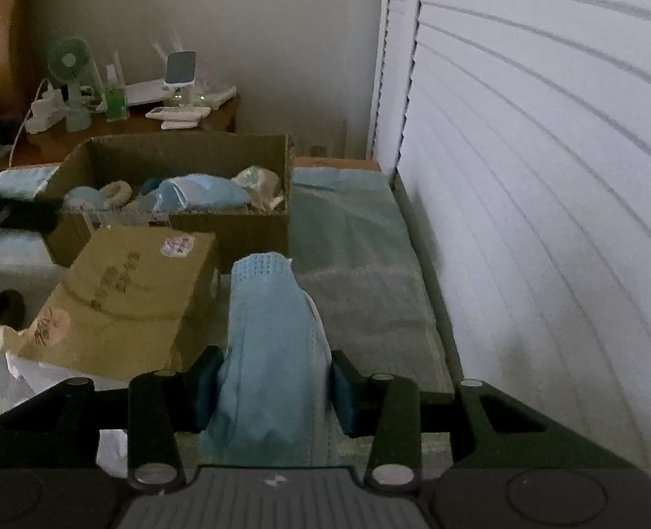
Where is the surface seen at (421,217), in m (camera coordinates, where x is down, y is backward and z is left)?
(-0.049, -0.414, -0.102)

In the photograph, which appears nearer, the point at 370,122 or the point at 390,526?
the point at 390,526

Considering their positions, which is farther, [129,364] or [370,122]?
[370,122]

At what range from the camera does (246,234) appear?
11.65 inches

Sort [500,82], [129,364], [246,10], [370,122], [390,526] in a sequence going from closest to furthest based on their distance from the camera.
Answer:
[390,526]
[129,364]
[500,82]
[246,10]
[370,122]

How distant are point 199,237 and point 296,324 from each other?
0.534ft

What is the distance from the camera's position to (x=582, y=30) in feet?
0.444

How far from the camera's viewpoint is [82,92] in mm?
706

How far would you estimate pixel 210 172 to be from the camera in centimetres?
40.0

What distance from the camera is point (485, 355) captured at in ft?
0.814

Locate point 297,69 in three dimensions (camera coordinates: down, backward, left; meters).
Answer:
(-0.480, -0.909, 0.060)

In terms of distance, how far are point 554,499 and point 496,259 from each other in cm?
21.3

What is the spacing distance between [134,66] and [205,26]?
0.217 m

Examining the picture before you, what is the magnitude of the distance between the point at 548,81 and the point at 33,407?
24.8 centimetres

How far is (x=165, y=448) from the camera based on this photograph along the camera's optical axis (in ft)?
0.197

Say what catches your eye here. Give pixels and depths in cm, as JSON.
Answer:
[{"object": "box", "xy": [236, 229], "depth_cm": 29.3}, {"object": "folded blue mask", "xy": [273, 343], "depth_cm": 12.1}, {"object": "tan package", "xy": [128, 299], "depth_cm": 21.2}]

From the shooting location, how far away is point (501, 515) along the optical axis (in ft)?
0.152

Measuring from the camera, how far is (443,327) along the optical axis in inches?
12.40
